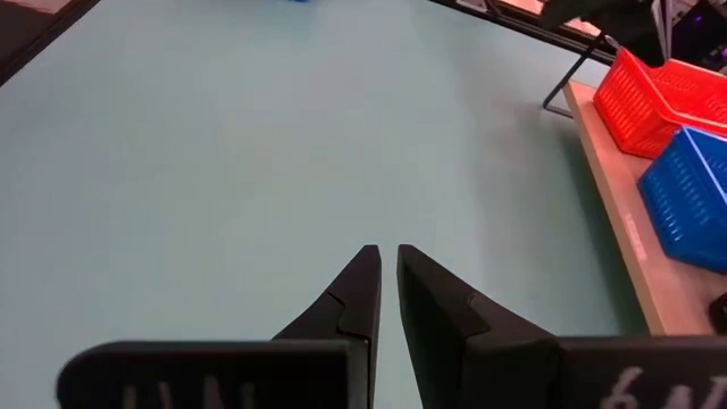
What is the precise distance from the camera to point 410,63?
0.444 meters

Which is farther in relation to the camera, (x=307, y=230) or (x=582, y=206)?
(x=582, y=206)

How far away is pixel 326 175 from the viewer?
0.314 metres

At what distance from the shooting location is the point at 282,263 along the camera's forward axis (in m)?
0.260

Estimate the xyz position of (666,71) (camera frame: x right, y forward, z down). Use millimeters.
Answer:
(345, 416, -149)

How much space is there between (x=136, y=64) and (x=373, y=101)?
0.718 feet

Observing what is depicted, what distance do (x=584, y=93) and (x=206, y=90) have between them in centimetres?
41.9

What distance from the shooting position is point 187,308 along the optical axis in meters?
0.227

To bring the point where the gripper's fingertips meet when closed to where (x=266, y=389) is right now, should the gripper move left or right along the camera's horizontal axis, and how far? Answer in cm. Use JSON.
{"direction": "left", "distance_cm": 2.0}

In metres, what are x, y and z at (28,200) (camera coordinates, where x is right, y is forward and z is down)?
(-0.212, 0.235, -0.002)

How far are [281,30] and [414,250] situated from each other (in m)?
0.384

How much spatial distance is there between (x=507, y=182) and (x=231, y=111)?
0.891 feet

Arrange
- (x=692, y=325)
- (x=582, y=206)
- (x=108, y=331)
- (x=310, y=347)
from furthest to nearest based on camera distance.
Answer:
(x=582, y=206) → (x=692, y=325) → (x=108, y=331) → (x=310, y=347)

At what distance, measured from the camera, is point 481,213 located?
340mm

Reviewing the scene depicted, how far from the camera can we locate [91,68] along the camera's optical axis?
30.8 cm

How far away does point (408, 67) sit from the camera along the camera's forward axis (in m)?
0.438

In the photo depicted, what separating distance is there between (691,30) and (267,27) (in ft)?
10.145

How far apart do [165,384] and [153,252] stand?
234 mm

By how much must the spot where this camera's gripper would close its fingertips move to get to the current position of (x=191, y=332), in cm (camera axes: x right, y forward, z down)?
(-11.1, 11.0, 5.8)

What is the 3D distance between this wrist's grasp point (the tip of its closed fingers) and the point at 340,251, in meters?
0.171

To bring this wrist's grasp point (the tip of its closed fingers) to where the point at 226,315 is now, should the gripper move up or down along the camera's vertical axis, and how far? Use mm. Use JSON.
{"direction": "down", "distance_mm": 51}

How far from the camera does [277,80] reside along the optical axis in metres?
0.364

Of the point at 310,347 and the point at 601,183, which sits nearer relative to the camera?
the point at 310,347

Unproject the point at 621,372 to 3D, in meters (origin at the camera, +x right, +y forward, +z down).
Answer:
(0.026, 0.037, 0.017)

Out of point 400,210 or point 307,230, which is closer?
point 307,230

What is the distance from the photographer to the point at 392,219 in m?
0.307

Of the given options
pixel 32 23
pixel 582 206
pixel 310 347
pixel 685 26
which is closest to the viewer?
pixel 310 347
